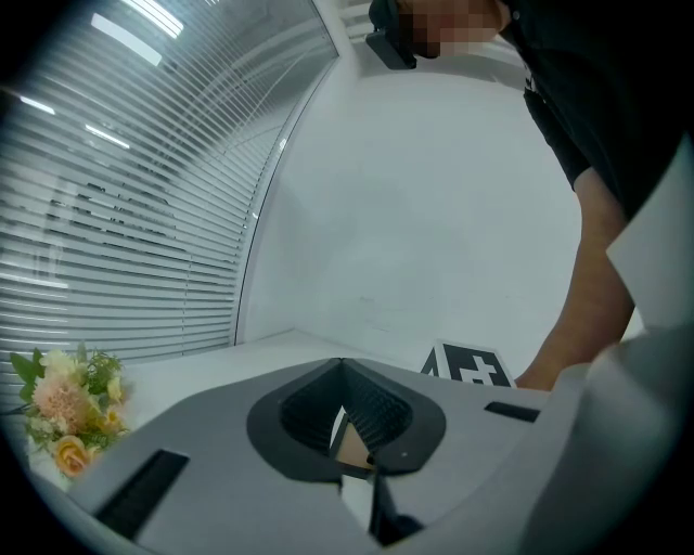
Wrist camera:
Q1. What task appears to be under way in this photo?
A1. Tabletop manipulation with a gripper; exact task unclear.

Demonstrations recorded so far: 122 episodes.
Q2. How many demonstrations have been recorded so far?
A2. A total of 122 episodes have been recorded so far.

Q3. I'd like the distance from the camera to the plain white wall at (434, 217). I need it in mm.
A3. 623

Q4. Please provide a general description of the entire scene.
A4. The wide-angle view shows a white surface in front of a plain pale wall, with a window covered by horizontal blinds on the left. A bunch of peach, yellow and cream flowers with green leaves is at the lower left, and a person in a dark short-sleeved top is on the right. A black and white square marker is visible near the person's arm.

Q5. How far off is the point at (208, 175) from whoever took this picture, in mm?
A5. 307

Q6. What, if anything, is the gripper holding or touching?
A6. It is not clear whether the gripper is holding anything, although a small tan and white area is visible between its jaws.

